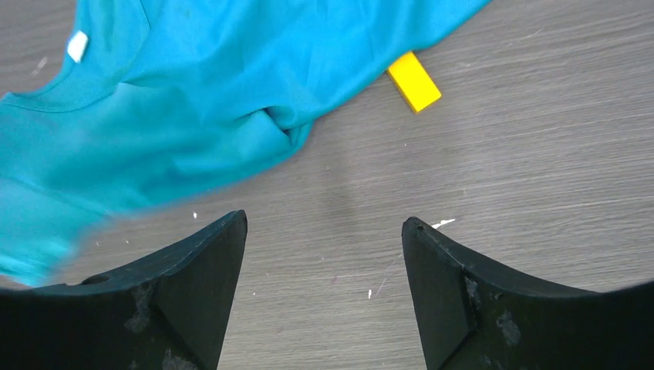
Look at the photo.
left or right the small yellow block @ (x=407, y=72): right
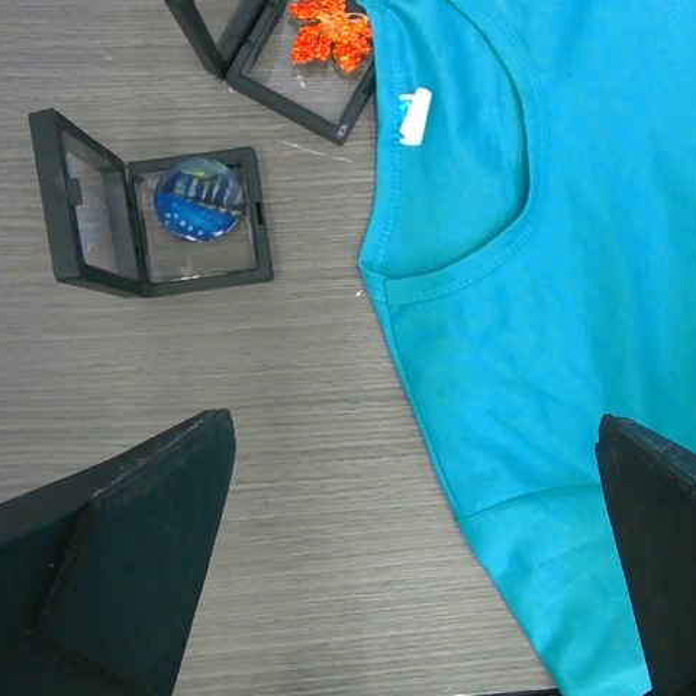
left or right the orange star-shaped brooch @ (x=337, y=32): left
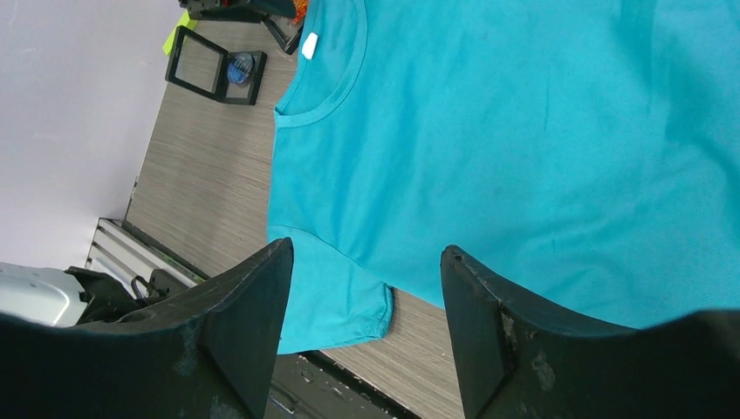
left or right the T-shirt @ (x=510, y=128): right
